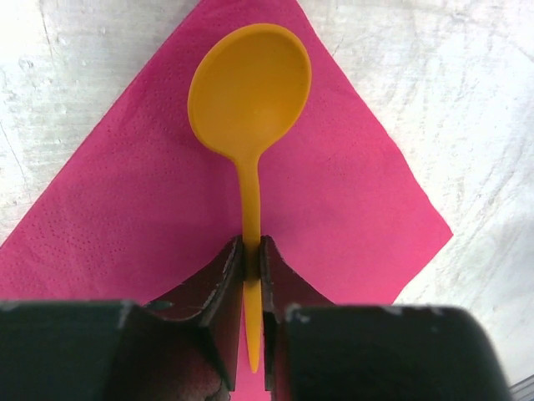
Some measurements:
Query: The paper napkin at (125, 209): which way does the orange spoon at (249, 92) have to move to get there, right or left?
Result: Left
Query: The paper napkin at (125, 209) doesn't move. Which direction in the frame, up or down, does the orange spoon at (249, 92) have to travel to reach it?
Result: Down
